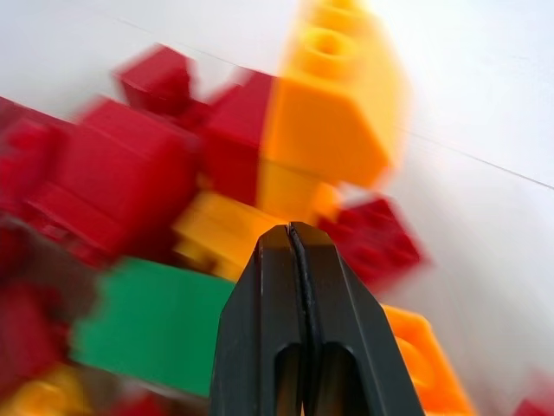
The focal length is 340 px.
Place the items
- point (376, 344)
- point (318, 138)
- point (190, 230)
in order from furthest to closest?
1. point (190, 230)
2. point (318, 138)
3. point (376, 344)

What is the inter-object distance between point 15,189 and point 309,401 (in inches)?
4.27

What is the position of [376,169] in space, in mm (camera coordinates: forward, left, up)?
(85, -26, 10)

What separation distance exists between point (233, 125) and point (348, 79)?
3.9cm

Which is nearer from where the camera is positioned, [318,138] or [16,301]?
[318,138]

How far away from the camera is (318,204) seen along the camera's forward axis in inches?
4.24

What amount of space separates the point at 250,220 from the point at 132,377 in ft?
0.186

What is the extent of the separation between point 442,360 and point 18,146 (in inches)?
5.72

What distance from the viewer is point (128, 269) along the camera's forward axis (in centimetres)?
10.4

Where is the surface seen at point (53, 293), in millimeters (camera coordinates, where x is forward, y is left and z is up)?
(123, 80, -31)

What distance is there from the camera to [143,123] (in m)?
0.107

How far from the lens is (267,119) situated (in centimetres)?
10.1

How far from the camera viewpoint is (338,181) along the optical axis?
0.093 meters

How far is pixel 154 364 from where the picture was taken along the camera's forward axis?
91 mm

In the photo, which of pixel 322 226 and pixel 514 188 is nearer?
pixel 322 226

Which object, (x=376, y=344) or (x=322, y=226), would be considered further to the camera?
(x=322, y=226)

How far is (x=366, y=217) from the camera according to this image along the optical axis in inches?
4.77

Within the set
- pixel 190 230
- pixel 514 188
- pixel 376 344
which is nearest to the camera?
pixel 376 344

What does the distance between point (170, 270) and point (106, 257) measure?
0.063 ft

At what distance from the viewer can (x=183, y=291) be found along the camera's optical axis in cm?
10.1

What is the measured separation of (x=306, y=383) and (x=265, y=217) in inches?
2.48

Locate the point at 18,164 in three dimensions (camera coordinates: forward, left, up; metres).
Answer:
(0.107, 0.080, 0.014)

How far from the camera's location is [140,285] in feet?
0.334
